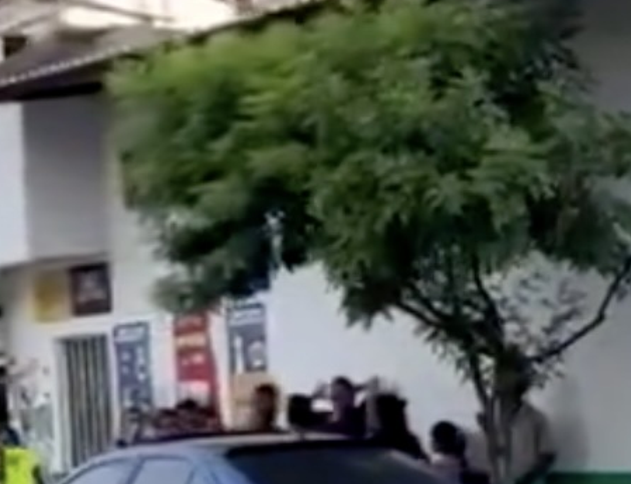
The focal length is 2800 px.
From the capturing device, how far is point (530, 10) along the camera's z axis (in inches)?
544

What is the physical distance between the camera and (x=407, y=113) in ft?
43.1

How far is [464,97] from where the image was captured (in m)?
13.2

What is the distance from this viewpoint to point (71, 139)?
15892 millimetres

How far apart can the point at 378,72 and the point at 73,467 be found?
238 cm

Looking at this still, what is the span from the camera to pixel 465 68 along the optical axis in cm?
1339

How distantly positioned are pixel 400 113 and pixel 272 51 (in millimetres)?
863

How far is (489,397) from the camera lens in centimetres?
1465

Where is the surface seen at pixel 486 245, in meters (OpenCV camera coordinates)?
(0.81, 0.02, 13.36)

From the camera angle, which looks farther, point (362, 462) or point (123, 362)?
point (123, 362)

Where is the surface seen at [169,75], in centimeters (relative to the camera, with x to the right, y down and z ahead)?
(-71, -81, 1357)

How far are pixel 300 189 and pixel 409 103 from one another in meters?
0.79

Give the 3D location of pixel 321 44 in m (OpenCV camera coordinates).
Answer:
(0.03, -0.95, 13.51)

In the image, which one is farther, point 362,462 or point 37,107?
point 37,107

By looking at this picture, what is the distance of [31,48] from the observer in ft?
49.0

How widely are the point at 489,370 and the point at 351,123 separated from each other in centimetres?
195

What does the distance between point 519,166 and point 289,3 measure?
1.43 m

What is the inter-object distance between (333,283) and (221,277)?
55cm

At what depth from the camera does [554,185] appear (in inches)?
528

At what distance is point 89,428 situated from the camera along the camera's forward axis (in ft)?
46.1
